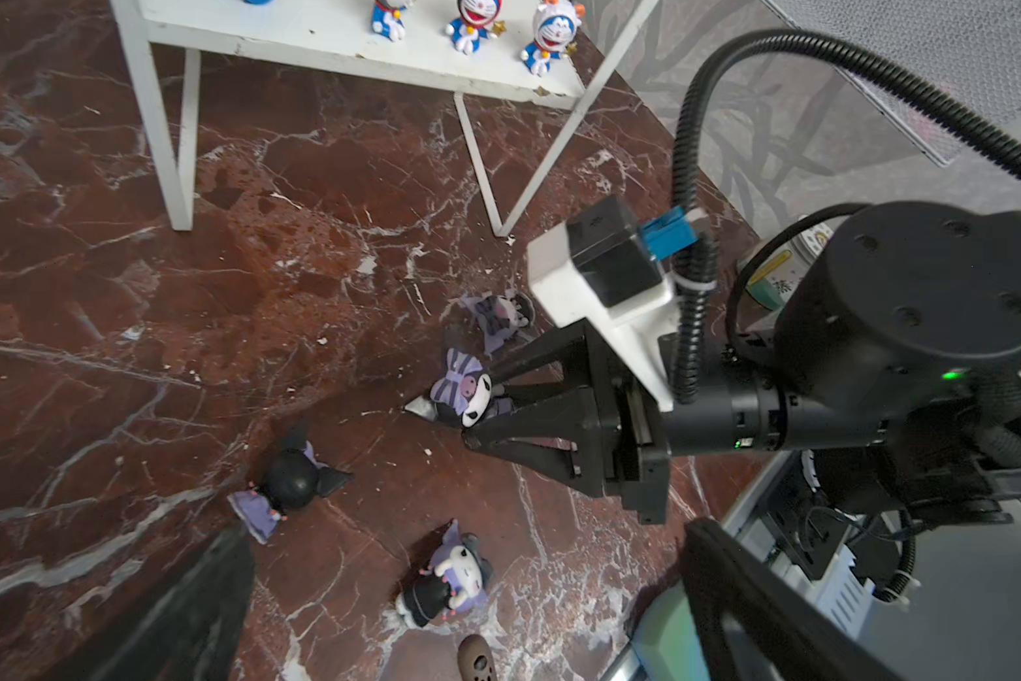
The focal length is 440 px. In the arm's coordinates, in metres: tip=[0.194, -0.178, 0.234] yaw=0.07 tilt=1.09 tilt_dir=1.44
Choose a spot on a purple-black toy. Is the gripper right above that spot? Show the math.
Purple-black toy: pixel (302, 479)
Spot straight below the gripper: (332, 588)
Error right in the image ≈ -0.029 m
Error up in the image ≈ 0.051 m
Image right, in the arm's axes = (cos(yaw), sin(yaw)) = (cos(0.07), sin(0.07)) = (0.998, 0.070)
Image up, in the arm's axes = (-sin(yaw), cos(yaw)) = (-0.070, 0.998)
Move = error right × image right + error up × image up = -0.029 × (0.998, 0.070) + 0.051 × (-0.070, 0.998) = (-0.033, 0.049) m
Goal = tip + move = (0.194, -0.178) + (-0.033, 0.049) = (0.161, -0.129) m
Length of the move = √((-0.033)² + 0.049²) = 0.059 m
Lined up (within 0.02 m)? 0.059 ≥ 0.02, so no
